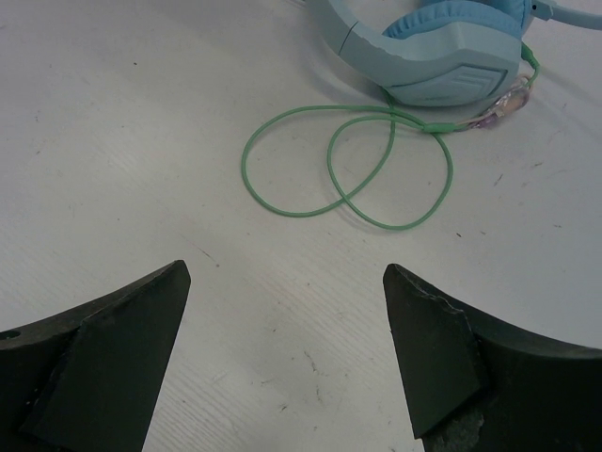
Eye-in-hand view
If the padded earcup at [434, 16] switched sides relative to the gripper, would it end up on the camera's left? yes
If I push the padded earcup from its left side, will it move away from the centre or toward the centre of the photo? away from the centre
